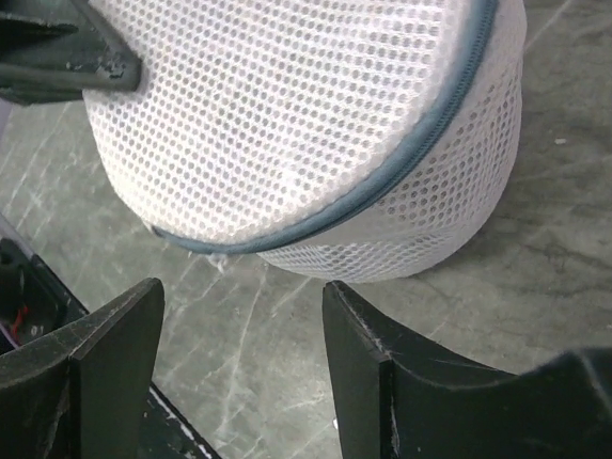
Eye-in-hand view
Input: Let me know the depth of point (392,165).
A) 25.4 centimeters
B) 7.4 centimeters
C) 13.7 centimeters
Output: C
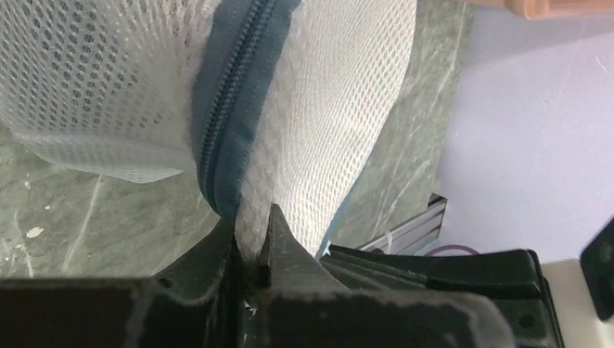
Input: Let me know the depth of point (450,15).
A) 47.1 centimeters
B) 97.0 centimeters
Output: A
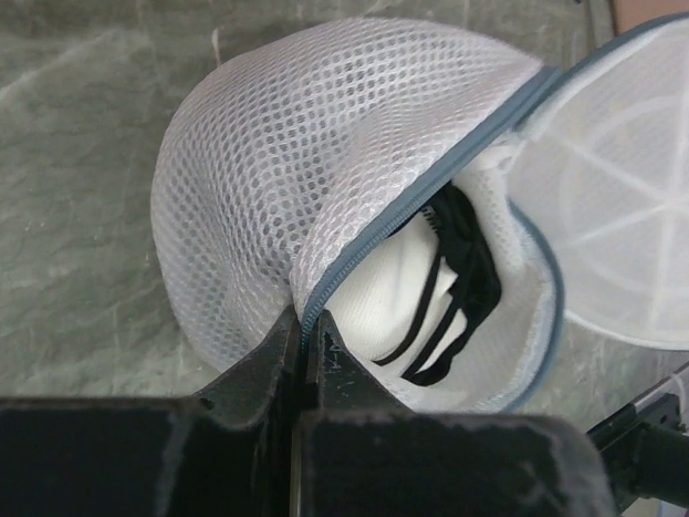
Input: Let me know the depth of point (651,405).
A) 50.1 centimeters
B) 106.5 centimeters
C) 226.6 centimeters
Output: A
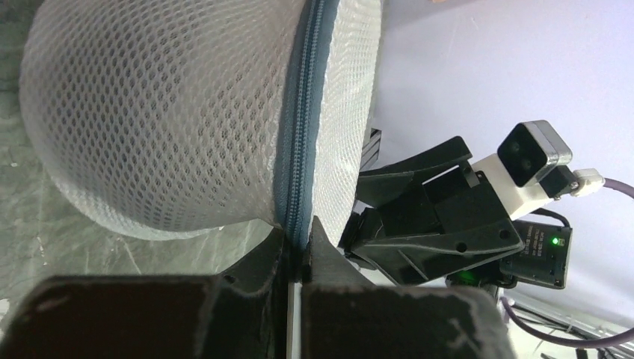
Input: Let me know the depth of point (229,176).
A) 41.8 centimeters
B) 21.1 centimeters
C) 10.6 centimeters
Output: C
